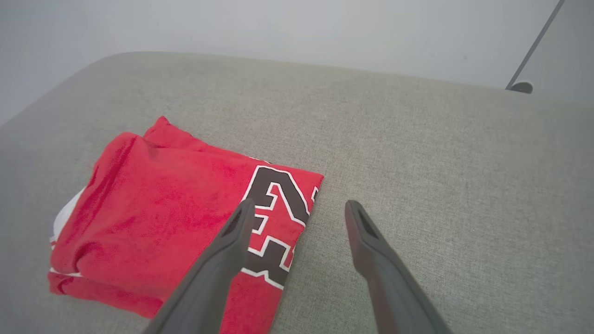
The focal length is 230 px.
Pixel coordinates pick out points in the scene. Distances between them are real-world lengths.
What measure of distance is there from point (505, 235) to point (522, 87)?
46.5cm

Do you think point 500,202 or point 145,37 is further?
point 145,37

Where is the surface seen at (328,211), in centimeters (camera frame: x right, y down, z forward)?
(3.0, 4.1, 21.0)

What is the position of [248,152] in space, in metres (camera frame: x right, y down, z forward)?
(-0.054, -0.016, 0.261)

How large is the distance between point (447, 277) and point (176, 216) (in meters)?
0.219

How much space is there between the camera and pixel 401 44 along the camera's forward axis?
1.589 ft

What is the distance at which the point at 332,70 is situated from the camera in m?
0.378

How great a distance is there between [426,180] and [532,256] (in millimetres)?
96

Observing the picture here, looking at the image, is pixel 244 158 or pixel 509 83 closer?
pixel 244 158

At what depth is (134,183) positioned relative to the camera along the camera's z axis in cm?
20.8

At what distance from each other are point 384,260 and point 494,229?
17.7 cm

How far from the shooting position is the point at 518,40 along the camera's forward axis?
0.397 meters

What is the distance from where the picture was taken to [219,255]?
7.4 centimetres

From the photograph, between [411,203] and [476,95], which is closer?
[411,203]

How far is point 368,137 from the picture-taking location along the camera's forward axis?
0.850 ft

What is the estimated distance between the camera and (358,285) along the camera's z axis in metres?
0.174

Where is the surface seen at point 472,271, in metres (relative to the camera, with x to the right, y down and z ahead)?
(0.134, 0.079, 0.170)

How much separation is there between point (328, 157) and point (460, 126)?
0.530ft

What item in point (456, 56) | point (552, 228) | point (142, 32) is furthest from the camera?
point (142, 32)

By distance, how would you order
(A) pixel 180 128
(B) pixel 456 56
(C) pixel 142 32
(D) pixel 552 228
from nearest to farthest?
(D) pixel 552 228
(A) pixel 180 128
(B) pixel 456 56
(C) pixel 142 32

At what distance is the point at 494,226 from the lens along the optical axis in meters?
0.188

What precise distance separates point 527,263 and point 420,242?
79 mm

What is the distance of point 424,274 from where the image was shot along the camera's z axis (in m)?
0.173
